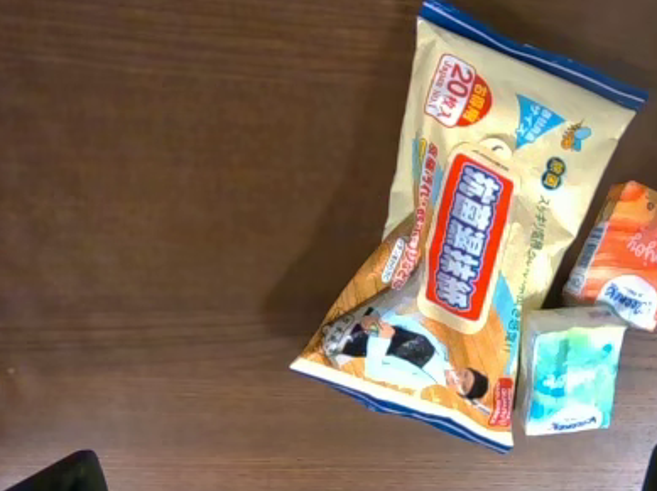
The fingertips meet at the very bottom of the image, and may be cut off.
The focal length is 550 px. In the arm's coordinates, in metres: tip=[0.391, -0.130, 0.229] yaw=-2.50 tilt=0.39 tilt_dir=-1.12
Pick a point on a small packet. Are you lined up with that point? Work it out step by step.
Small packet: pixel (635, 252)
Where the gripper would land: (348, 322)
Error right in the image ≈ 0.165 m
Error up in the image ≈ 0.039 m
Image right, in the arm's axes = (cos(yaw), sin(yaw)) = (cos(-2.50), sin(-2.50)) = (-0.801, -0.598)
Image up, in the arm's axes = (-sin(yaw), cos(yaw)) = (0.598, -0.801)
Move = error right × image right + error up × image up = 0.165 × (-0.801, -0.598) + 0.039 × (0.598, -0.801) = (-0.109, -0.130) m
Goal = tip + move = (0.391, -0.130) + (-0.109, -0.130) = (0.282, -0.260) m
Distance to move = √((-0.109)² + (-0.130)²) = 0.170 m
Lined up (within 0.02 m)? 0.170 ≥ 0.02, so no
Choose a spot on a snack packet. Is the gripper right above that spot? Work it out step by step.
Snack packet: pixel (519, 117)
Where the gripper would land: (348, 322)
Error right in the image ≈ 0.093 m
Error up in the image ≈ 0.113 m
Image right, in the arm's axes = (cos(yaw), sin(yaw)) = (cos(-2.50), sin(-2.50)) = (-0.801, -0.598)
Image up, in the arm's axes = (-sin(yaw), cos(yaw)) = (0.598, -0.801)
Move = error right × image right + error up × image up = 0.093 × (-0.801, -0.598) + 0.113 × (0.598, -0.801) = (-0.007, -0.146) m
Goal = tip + move = (0.391, -0.130) + (-0.007, -0.146) = (0.384, -0.276) m
Distance to move = √((-0.007)² + (-0.146)²) = 0.146 m
Lined up (within 0.02 m)? 0.146 ≥ 0.02, so no
